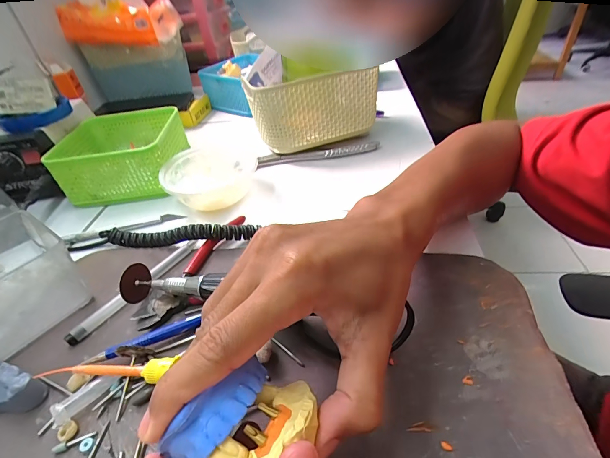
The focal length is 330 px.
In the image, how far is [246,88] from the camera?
1.342 ft

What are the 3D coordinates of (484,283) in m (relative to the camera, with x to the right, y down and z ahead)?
(0.137, 0.041, 0.254)

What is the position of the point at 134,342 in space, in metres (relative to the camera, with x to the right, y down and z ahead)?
(-0.118, 0.079, 0.231)

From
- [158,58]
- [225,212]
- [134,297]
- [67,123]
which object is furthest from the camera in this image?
[158,58]

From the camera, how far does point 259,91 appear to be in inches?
14.59

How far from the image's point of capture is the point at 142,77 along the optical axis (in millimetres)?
630

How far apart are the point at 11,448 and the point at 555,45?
2.86 metres

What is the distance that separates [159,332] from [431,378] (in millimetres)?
184

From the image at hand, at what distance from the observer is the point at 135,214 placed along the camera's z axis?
37.9cm

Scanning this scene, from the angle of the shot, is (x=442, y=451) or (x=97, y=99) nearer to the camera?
(x=442, y=451)

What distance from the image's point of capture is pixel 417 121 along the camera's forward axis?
0.50 metres

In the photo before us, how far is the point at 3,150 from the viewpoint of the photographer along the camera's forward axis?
1.203ft

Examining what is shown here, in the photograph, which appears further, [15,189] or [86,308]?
[15,189]

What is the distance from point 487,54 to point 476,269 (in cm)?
94.2

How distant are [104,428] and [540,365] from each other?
26.6 cm

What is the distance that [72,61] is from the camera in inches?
22.32

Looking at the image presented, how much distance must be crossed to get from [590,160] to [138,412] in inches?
14.49

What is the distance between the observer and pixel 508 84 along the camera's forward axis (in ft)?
3.02

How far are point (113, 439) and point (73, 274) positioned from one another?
0.13 meters

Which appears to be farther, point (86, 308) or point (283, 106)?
point (283, 106)

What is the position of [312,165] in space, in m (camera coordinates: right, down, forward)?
(0.009, -0.081, 0.423)

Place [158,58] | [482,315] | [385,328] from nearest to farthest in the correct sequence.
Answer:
[385,328] → [482,315] → [158,58]

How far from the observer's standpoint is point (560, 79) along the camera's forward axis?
2.20 m
